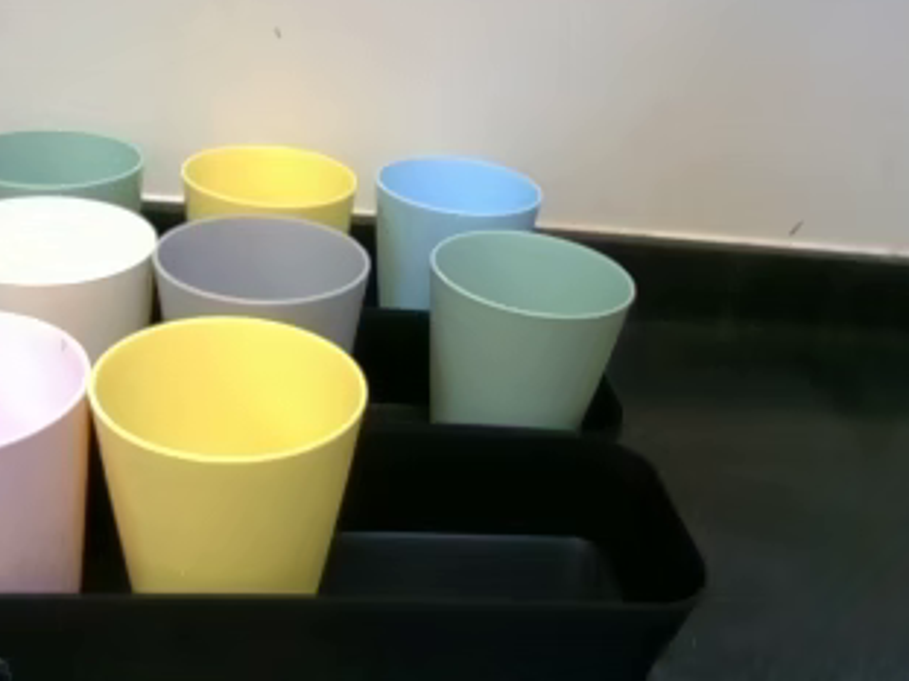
Prompt: Measure the width of the green cup at pixel 515,337 from the image.
Response: 6 centimetres

Prompt: I'm about to grab the yellow cup at pixel 232,396. How wide is it?
Response: 6 centimetres

Prompt: the depth at the yellow cup at pixel 232,396?
Response: 29 centimetres

Prompt: I'd like the distance from the camera to the black tray at pixel 515,577.
Response: 33 centimetres

